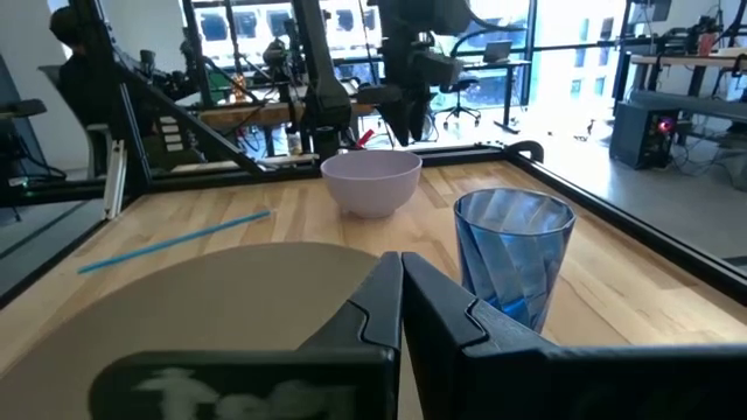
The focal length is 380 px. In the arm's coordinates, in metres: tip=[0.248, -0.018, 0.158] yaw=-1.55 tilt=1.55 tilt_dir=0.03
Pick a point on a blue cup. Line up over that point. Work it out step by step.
Blue cup: at (515, 222)
Where the gripper would land: below the image
Error right in the image ≈ 0.101 m
Error up in the image ≈ 0.194 m
Image right, in the arm's axes = (cos(yaw), sin(yaw)) = (cos(-1.55), sin(-1.55)) = (0.021, -1.000)
Image up, in the arm's axes = (-sin(yaw), cos(yaw)) = (1.000, 0.021)
Move = error right · image right + error up · image up = 0.101 · (0.021, -1.000) + 0.194 · (1.000, 0.021) = (0.196, -0.097) m
New position = tip + move = (0.248, -0.018) + (0.196, -0.097) = (0.444, -0.115) m
Distance to move = √(0.196² + (-0.097)²) = 0.219 m
Lined up before moving (within 0.02 m)? 0.219 ≥ 0.02, so no
